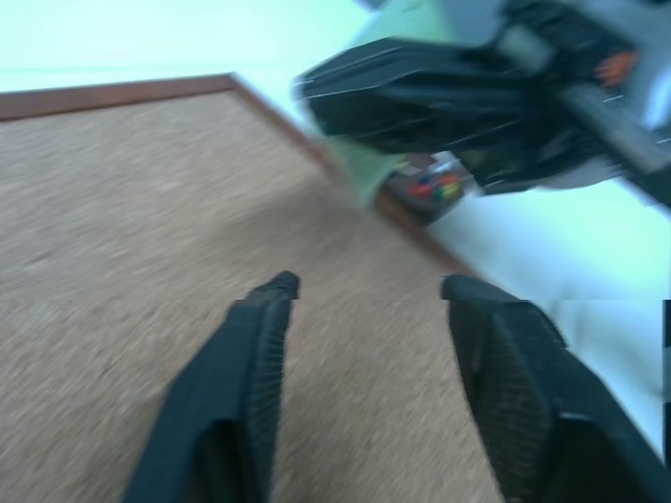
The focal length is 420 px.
How distant is the spot at pixel 539,52 from the small dark tray at 426,192?
a. 17.3 centimeters b. 8.2 centimeters
a
how far apart the spot at pixel 533,310 and the spot at pixel 393,195
a. 11.3 centimeters b. 21.1 centimeters
b
Depth of the small dark tray at 426,192 from the viewer?
a. 29.2 centimeters b. 13.6 centimeters
a
